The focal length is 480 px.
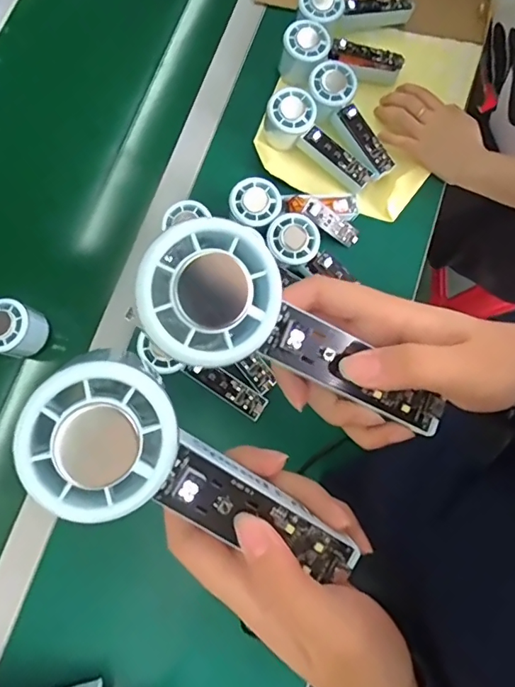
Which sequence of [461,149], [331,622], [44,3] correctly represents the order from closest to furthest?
[331,622] → [461,149] → [44,3]

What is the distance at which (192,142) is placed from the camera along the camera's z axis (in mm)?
587

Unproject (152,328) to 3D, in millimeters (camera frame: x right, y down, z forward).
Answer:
(-40, -6, 181)

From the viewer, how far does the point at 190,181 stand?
584mm

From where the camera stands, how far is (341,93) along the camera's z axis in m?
0.535

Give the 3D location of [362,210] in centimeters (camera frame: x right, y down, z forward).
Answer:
(13.1, -16.8, 58.7)

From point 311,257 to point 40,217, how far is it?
44.9 cm

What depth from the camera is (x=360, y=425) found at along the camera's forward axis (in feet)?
0.812

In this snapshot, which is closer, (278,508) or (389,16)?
(278,508)

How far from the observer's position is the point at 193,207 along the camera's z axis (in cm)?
51.3

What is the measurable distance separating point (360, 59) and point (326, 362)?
50.4 cm

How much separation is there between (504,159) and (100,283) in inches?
23.82

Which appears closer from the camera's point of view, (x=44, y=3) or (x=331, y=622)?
(x=331, y=622)

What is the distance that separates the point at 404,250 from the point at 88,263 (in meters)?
0.492

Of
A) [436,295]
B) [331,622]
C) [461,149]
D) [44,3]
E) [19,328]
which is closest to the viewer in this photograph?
[331,622]

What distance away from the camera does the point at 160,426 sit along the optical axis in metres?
0.188

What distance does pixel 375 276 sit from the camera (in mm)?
584

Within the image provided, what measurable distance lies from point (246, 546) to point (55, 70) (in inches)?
29.03

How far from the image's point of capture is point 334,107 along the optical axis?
541 mm

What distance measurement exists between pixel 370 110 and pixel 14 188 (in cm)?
51.9

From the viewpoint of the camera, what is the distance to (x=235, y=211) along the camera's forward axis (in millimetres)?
519

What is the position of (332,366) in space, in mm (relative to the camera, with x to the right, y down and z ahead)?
(32, 9, 215)

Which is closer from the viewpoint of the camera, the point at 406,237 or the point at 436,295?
the point at 406,237
